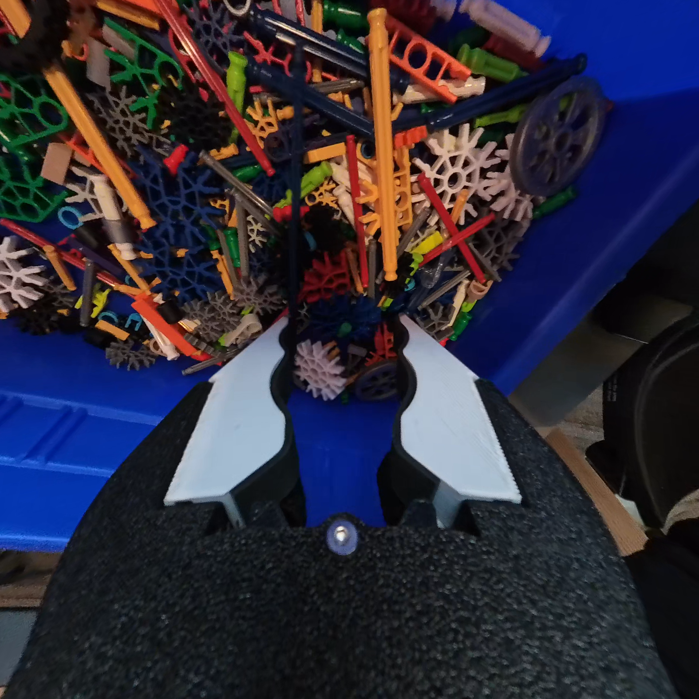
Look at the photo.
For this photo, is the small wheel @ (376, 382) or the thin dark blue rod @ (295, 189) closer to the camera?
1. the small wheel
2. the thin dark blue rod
2
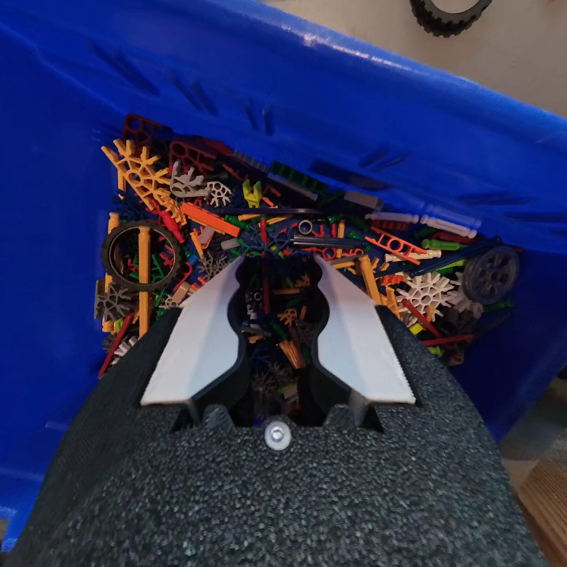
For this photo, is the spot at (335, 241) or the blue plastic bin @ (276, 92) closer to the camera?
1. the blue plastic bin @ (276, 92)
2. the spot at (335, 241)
1
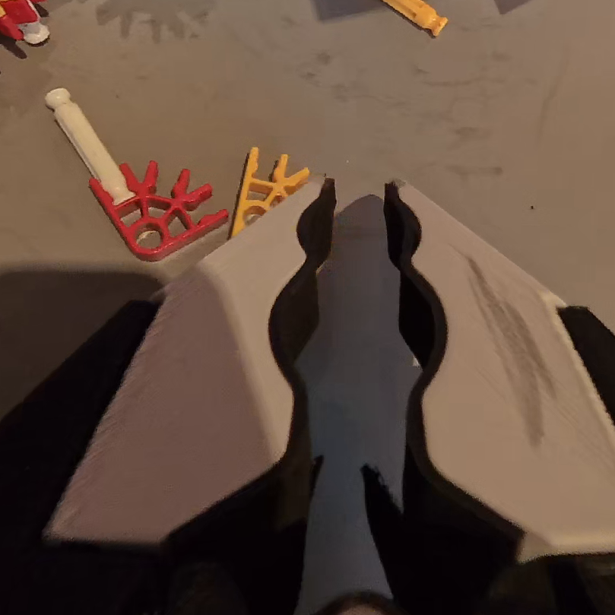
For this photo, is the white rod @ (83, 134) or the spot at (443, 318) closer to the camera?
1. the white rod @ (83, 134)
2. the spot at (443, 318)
2
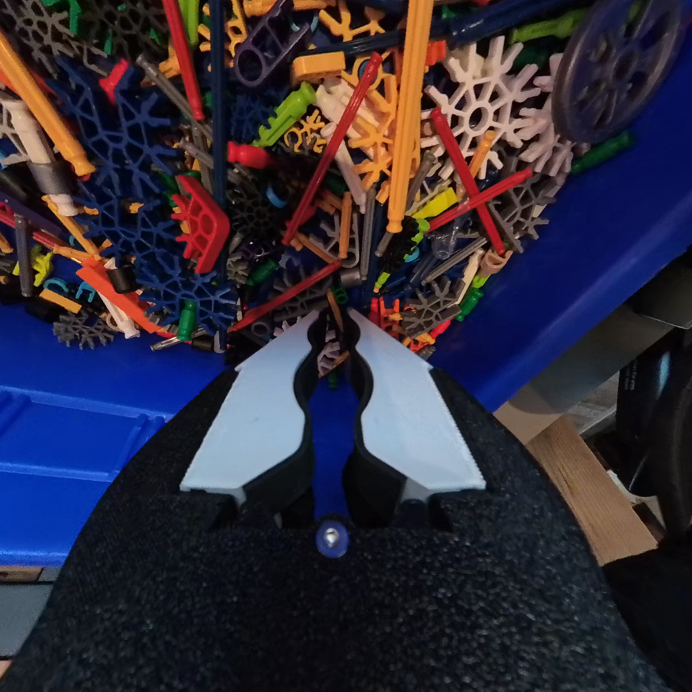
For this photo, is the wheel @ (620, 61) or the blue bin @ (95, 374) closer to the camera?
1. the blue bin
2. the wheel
2
